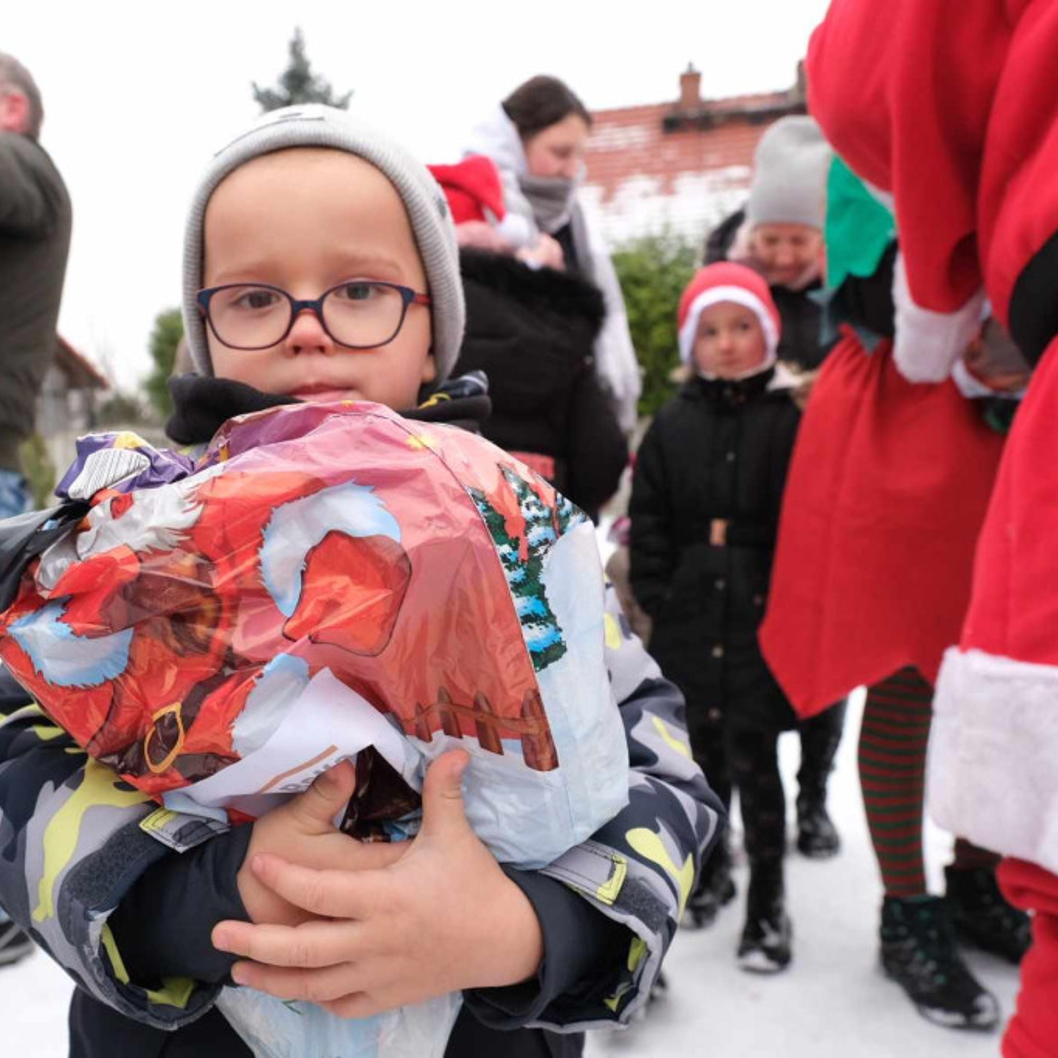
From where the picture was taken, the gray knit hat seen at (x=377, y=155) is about 85 centimetres away.
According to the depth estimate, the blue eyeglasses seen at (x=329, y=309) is 81 centimetres from the camera.
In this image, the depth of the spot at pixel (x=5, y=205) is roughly 156 centimetres.
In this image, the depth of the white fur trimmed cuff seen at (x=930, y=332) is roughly 126 centimetres.
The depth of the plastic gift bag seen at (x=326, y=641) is 60 centimetres.
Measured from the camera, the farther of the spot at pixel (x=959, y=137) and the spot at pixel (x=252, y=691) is the spot at pixel (x=959, y=137).
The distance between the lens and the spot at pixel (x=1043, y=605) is 76 centimetres.
